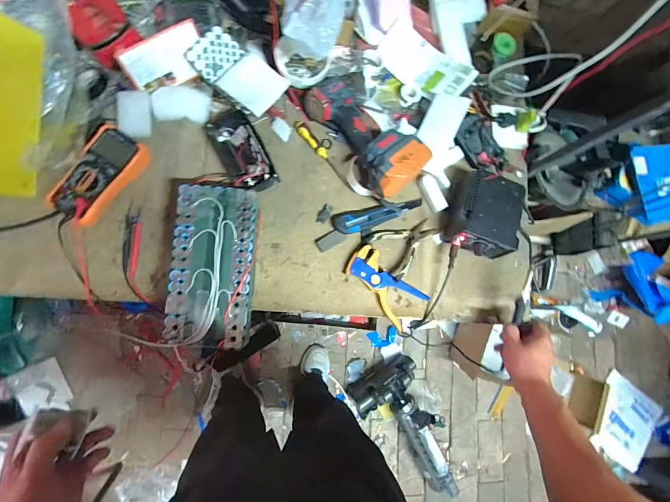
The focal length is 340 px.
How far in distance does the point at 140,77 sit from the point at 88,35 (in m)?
0.106

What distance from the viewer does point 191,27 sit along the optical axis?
0.617 metres

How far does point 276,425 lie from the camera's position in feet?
4.114

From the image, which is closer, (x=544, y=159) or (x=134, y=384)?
(x=544, y=159)

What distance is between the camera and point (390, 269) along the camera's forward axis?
67.3 centimetres

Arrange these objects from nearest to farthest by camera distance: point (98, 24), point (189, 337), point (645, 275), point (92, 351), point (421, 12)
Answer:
point (189, 337) < point (98, 24) < point (421, 12) < point (92, 351) < point (645, 275)

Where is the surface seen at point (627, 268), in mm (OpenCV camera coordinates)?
(1270, 78, 1460)

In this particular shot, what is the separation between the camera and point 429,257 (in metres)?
0.690

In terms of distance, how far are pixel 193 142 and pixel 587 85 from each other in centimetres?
122.6

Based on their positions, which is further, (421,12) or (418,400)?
(418,400)

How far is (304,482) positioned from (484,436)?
1.214 m

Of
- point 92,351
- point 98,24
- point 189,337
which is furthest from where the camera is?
point 92,351

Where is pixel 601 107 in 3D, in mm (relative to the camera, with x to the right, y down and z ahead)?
(841, -453, 1062)

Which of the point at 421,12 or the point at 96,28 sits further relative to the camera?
the point at 421,12

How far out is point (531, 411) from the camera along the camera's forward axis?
50.6cm

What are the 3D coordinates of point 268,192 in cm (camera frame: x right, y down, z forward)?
(-13.2, -11.5, 66.2)

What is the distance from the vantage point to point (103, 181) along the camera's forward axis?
1.908ft

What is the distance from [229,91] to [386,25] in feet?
1.172

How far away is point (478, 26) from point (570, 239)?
38.74 inches

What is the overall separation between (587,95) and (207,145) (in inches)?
47.49

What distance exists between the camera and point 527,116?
0.719 m

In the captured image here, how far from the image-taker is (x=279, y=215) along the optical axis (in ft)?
2.162

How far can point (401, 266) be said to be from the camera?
659mm
